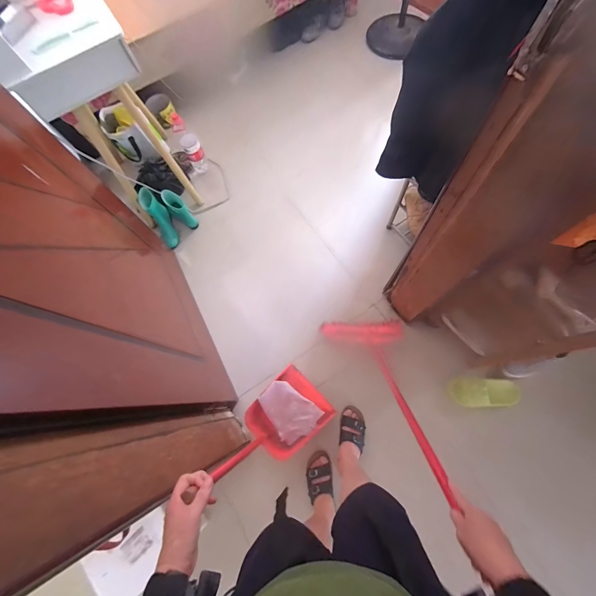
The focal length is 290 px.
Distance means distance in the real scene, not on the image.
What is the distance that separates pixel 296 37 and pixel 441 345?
73.85 inches

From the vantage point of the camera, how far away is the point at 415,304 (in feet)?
3.354

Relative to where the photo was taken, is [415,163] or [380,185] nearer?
[415,163]

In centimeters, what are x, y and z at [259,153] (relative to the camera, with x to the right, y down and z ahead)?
(-20.4, -75.6, 152.8)

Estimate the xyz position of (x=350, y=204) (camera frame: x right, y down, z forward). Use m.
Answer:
(0.254, -0.457, 1.416)

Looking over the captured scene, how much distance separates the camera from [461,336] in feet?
3.392

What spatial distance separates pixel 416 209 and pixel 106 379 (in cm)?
111.8

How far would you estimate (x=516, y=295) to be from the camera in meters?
0.732

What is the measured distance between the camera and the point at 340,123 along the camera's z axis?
1547 millimetres

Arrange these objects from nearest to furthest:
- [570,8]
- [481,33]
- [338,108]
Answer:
[570,8] < [481,33] < [338,108]

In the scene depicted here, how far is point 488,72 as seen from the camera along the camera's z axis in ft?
1.948

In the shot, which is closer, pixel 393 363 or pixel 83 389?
pixel 83 389

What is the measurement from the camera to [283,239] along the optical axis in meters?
1.507

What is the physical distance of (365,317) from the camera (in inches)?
50.62

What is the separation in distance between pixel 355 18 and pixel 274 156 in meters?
1.117

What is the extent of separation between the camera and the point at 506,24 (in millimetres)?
535

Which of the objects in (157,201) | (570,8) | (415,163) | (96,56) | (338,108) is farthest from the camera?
(338,108)

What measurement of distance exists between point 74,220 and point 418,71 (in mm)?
1546

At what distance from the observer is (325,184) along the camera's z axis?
4.803 feet

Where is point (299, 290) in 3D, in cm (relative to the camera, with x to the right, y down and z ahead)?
(0.5, -3.8, 147.3)

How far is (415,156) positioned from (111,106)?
1393mm

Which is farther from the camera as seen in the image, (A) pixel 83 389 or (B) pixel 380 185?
(B) pixel 380 185

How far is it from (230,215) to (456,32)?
1244 mm
